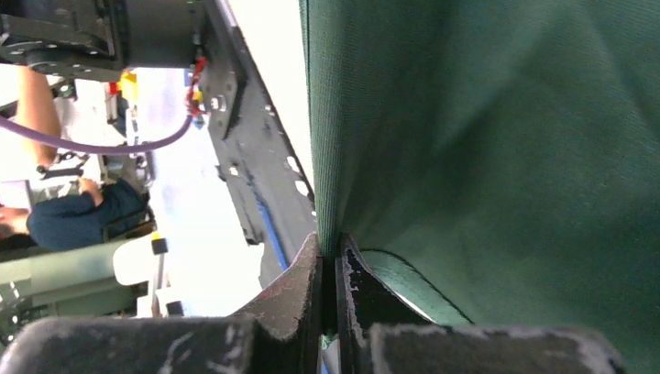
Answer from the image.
* **more distant of the spot at column 37, row 268 / the spot at column 524, row 242:** The spot at column 37, row 268.
* **more distant of the spot at column 148, row 13 / the spot at column 554, row 135:** The spot at column 148, row 13.
* **more distant of the spot at column 283, row 225 / the spot at column 333, row 186:** The spot at column 283, row 225.
